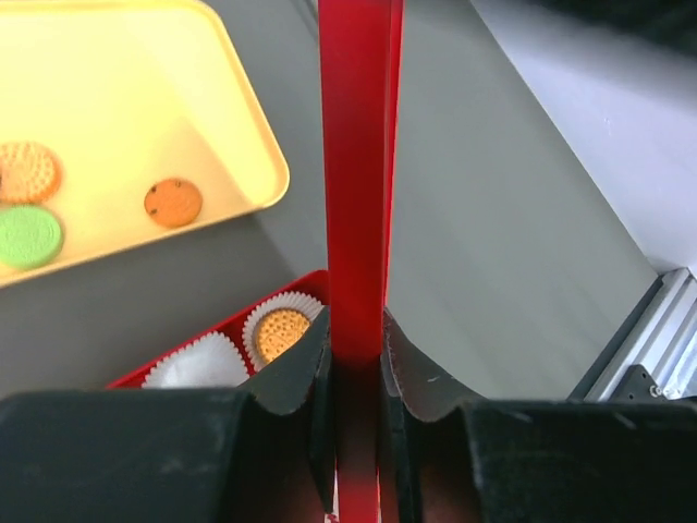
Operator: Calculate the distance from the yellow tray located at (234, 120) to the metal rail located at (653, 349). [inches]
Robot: They're about 22.5 in apart.
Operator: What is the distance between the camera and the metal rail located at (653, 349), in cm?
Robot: Its depth is about 54.1 cm.
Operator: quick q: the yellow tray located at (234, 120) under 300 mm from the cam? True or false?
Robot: False.
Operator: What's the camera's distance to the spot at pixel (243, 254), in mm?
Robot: Somewhere near 362 mm.
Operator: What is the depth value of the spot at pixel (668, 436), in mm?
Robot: Around 32 mm.
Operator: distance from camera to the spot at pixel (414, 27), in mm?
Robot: 535 mm, roughly.
